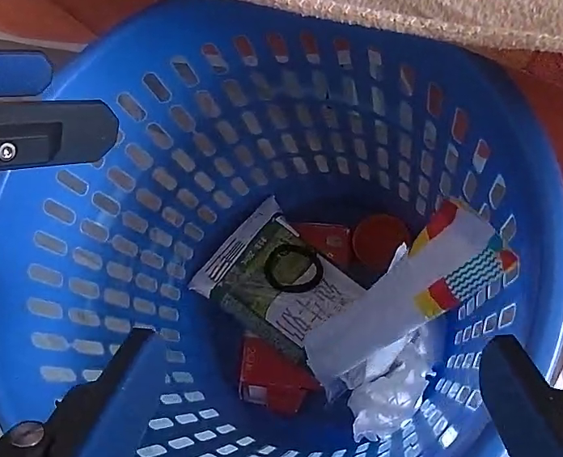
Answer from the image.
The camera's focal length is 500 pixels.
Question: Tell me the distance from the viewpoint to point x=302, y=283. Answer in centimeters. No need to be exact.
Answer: about 36 centimeters

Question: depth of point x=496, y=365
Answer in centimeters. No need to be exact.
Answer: about 10 centimeters

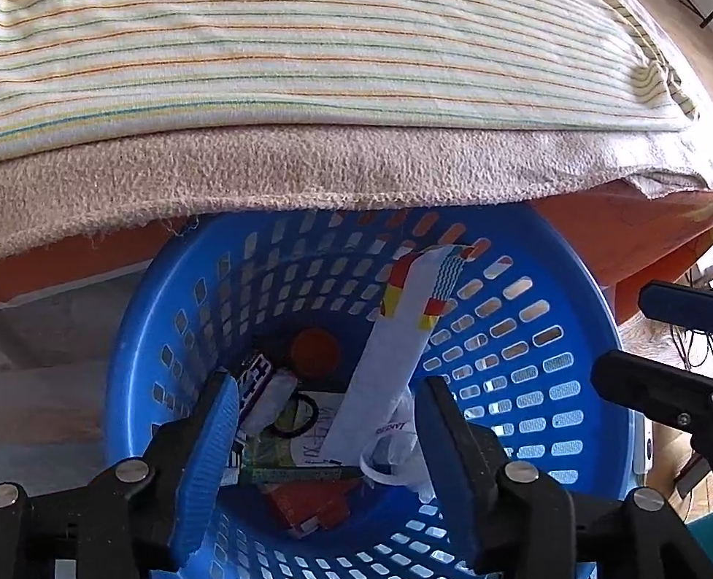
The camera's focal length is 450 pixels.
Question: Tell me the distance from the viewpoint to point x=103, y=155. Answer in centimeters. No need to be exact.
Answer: about 11 centimeters

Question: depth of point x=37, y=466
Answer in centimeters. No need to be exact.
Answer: about 30 centimeters

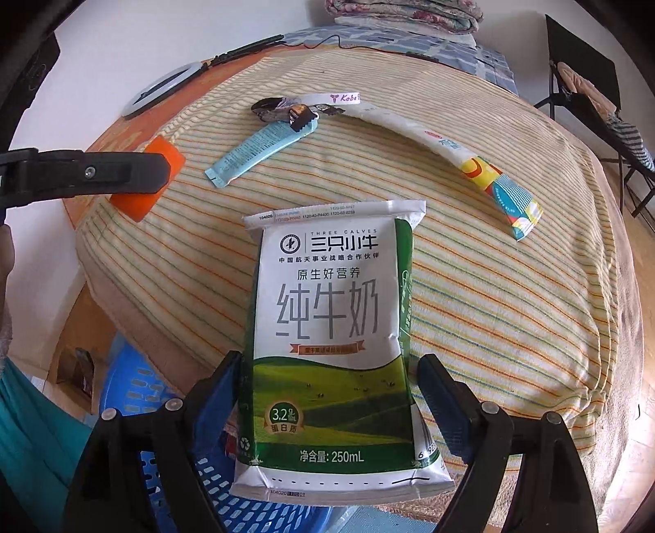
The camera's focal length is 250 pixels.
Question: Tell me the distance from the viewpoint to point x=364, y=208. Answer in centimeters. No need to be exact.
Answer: about 11 centimeters

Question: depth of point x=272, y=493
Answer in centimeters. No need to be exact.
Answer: about 6 centimeters

